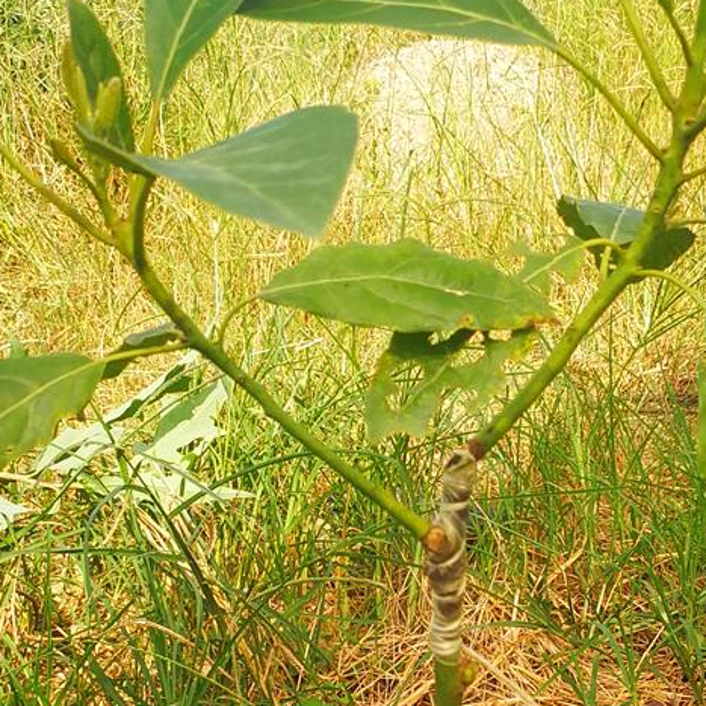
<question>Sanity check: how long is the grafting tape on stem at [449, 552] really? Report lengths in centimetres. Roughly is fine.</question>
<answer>7</answer>
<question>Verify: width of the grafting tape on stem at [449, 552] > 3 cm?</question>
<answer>no</answer>
